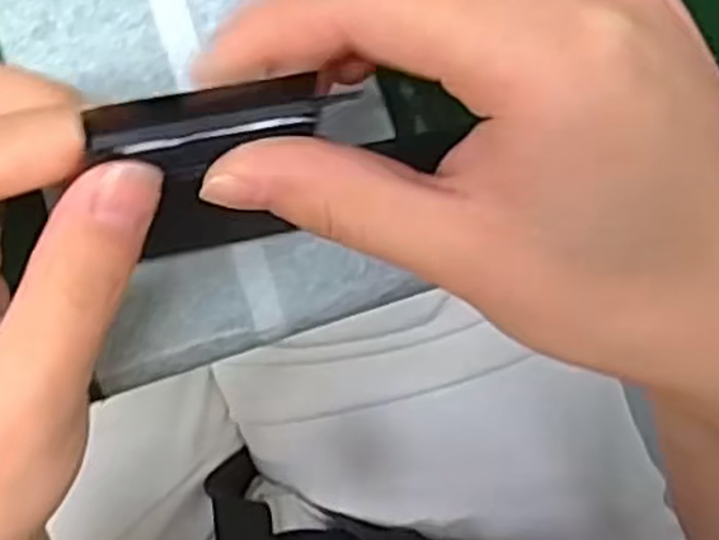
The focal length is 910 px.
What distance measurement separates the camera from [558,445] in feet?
1.381

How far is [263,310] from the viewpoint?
0.781ft

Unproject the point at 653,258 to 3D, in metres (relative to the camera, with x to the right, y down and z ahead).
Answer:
(0.046, -0.002, 0.153)

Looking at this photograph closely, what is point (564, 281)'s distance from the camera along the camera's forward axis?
6.26 inches

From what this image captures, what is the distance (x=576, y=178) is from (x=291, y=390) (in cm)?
27.8

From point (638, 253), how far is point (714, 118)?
0.089ft

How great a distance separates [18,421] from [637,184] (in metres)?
0.114

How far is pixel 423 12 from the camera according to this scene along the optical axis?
0.461 ft

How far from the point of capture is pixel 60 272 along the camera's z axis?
0.527 ft

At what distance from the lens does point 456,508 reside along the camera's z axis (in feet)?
1.372

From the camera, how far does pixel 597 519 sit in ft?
1.411

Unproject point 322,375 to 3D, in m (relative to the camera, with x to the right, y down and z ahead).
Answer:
(-0.018, 0.045, 0.402)

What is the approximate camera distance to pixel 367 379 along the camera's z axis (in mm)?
392

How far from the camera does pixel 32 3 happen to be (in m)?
0.226

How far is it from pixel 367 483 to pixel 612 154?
30.7cm

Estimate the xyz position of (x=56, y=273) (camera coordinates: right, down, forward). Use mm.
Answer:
(-55, 1, 161)

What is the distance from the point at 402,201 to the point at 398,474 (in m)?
0.280
